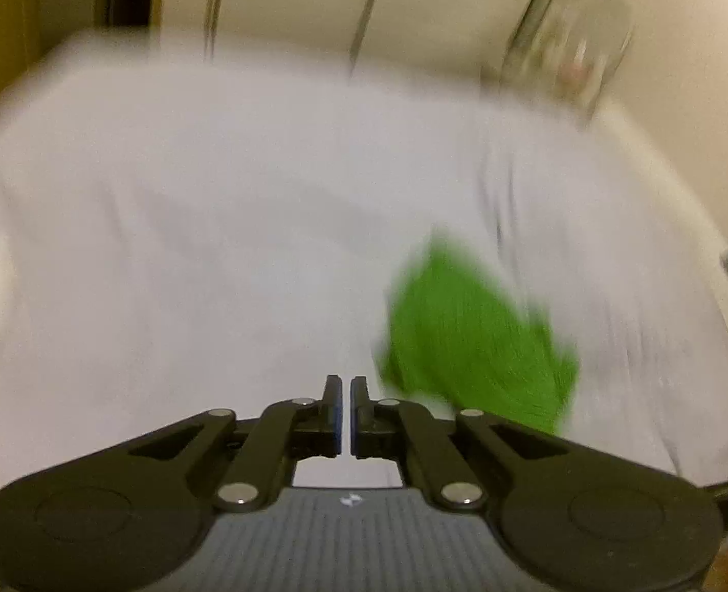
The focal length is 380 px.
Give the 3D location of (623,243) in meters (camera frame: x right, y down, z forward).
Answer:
(0.671, -0.135, 0.817)

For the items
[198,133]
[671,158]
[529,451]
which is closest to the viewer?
[529,451]

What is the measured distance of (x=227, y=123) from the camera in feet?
2.39

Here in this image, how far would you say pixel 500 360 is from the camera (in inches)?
22.11

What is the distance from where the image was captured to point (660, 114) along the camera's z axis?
1097mm

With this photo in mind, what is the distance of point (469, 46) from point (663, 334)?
1.72 meters

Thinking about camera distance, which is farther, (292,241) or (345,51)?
(345,51)

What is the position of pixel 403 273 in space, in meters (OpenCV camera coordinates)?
(0.066, -0.038, 0.631)

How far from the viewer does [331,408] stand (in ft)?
0.36

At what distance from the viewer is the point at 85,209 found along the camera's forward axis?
47.9 cm

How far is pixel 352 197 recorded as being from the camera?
70.1 centimetres

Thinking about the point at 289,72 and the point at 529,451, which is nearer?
the point at 529,451

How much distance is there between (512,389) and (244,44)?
1.99 meters

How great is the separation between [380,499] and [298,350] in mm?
442

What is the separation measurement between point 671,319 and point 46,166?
4.677 feet

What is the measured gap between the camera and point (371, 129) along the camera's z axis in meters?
0.89

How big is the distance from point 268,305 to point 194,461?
1.499 feet

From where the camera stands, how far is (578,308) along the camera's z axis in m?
0.67

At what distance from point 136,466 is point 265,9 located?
206.5 cm

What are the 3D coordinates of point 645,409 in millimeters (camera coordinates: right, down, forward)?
(606, 243, 630)

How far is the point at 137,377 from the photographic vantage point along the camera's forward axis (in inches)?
15.31

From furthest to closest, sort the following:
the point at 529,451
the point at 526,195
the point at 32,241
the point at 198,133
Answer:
the point at 526,195, the point at 198,133, the point at 32,241, the point at 529,451
